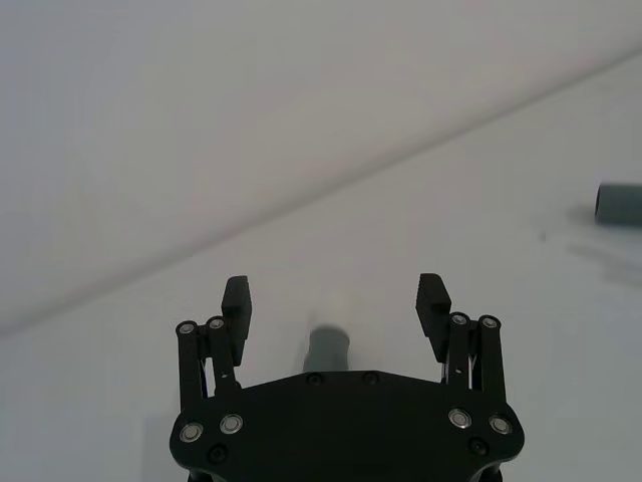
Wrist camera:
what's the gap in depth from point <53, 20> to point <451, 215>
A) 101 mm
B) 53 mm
A) 101 mm
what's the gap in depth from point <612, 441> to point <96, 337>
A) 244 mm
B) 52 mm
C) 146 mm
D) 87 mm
C) 146 mm
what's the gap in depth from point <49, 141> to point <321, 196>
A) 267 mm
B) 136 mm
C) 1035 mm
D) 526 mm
B) 136 mm
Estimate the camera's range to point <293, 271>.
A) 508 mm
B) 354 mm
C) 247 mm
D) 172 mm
B) 354 mm
